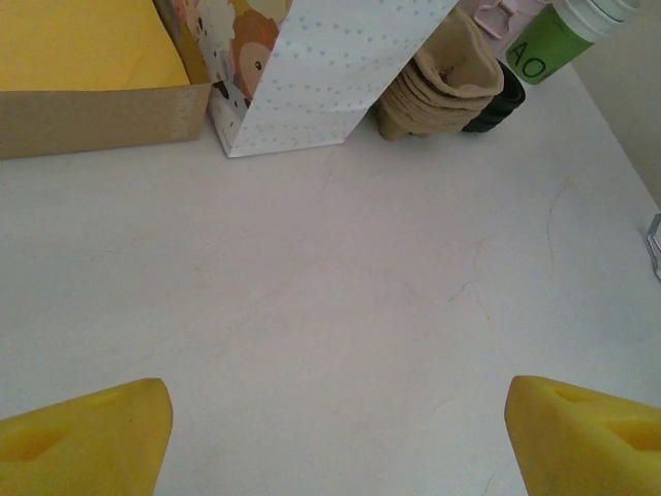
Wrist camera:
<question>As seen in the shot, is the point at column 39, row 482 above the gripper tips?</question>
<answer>No.</answer>
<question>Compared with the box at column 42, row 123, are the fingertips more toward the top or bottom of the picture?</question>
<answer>The fingertips are closer to the bottom edge than the box at column 42, row 123.</answer>
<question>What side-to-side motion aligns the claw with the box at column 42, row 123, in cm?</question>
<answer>For the box at column 42, row 123: 16.4 cm left.</answer>
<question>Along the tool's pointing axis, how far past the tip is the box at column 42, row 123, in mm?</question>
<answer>Around 162 mm forward.</answer>
